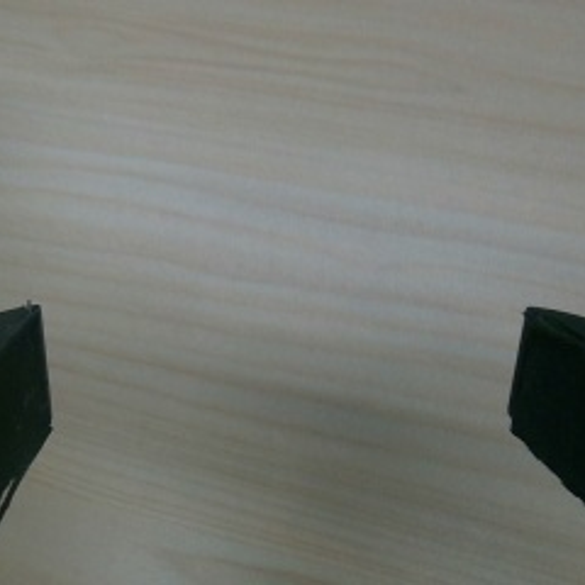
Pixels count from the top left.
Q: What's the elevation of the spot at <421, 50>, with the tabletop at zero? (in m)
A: approx. 0.000 m
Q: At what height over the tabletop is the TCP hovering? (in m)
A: approx. 0.050 m
